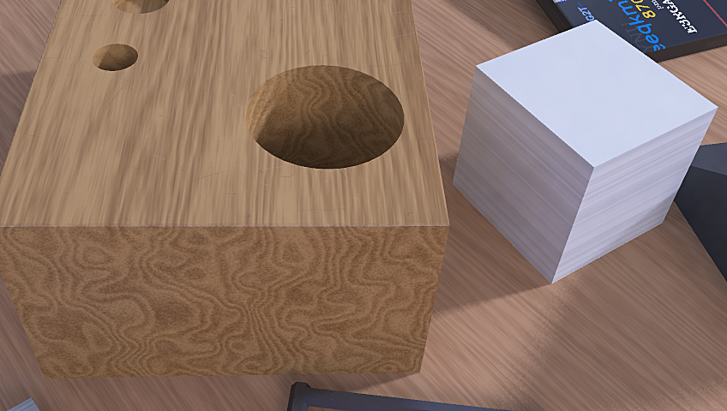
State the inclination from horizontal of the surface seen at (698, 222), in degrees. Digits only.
90

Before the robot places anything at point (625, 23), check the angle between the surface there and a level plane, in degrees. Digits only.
9

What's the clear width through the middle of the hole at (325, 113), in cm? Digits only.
4.0

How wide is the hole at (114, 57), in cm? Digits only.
1.2

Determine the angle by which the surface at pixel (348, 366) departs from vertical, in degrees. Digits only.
0

